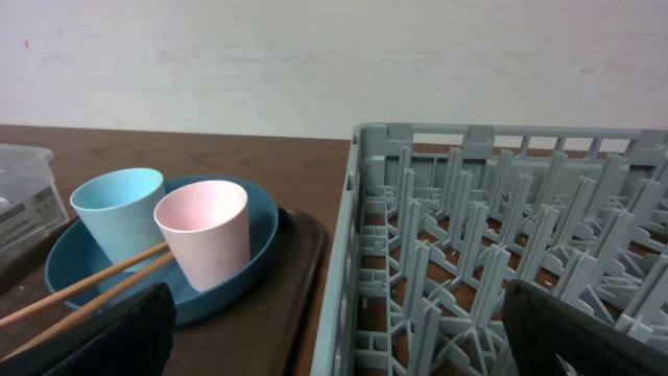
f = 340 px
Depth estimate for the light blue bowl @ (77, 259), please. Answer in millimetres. 313 mm
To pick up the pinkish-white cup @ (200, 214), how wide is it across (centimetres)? 6.8 cm
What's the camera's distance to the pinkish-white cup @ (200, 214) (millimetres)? 315 mm
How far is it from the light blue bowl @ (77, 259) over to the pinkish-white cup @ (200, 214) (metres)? 0.122 m
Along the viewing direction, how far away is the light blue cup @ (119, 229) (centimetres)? 28.9 cm
